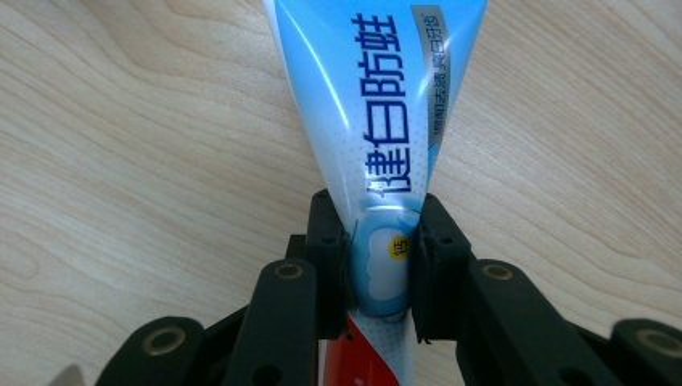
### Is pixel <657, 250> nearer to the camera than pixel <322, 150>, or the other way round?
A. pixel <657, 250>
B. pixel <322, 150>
B

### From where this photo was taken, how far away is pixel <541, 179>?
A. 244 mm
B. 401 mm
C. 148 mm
C

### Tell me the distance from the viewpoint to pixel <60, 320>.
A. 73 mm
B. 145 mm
B

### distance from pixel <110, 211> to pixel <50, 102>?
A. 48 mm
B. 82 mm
A

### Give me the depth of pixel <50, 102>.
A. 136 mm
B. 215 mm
A

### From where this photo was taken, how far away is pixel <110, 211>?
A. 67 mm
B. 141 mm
B

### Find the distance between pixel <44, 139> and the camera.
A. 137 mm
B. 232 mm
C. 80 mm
A

